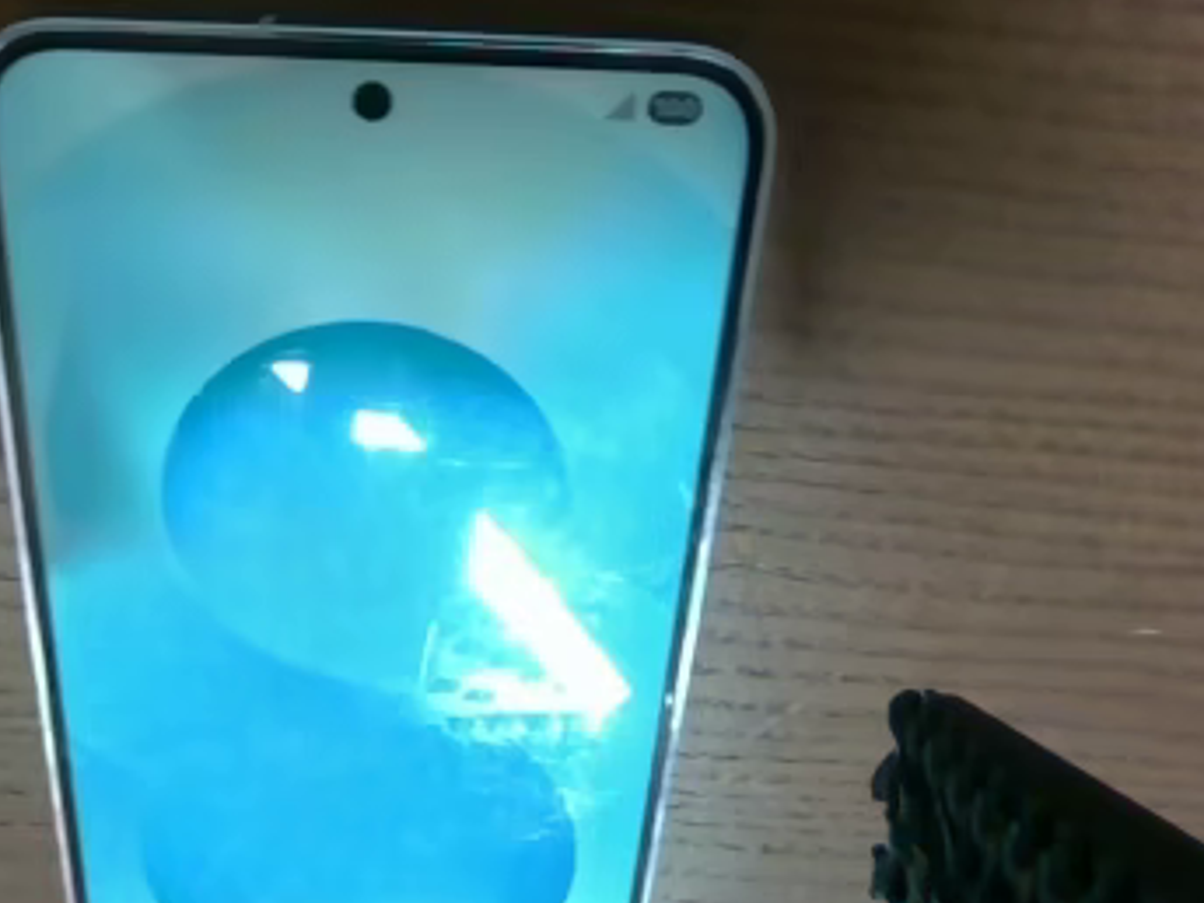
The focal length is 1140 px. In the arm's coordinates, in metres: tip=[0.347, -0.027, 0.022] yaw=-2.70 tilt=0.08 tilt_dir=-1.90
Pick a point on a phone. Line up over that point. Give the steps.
Phone: pixel (400, 771)
Where the gripper would land: (414, 595)
Error right in the image ≈ -0.001 m
Error up in the image ≈ -0.024 m
Image right, in the arm's axes = (cos(yaw), sin(yaw)) = (cos(-2.70), sin(-2.70)) = (-0.904, -0.427)
Image up, in the arm's axes = (-sin(yaw), cos(yaw)) = (0.427, -0.904)
Move = error right · image right + error up · image up = -0.001 · (-0.904, -0.427) + (-0.024) · (0.427, -0.904) = (-0.009, 0.022) m
Goal = tip + move = (0.347, -0.027) + (-0.009, 0.022) = (0.338, -0.005) m
Distance to move = √((-0.009)² + 0.022²) = 0.024 m
Lined up to begin with (within 0.02 m)? 0.024 ≥ 0.02, so no
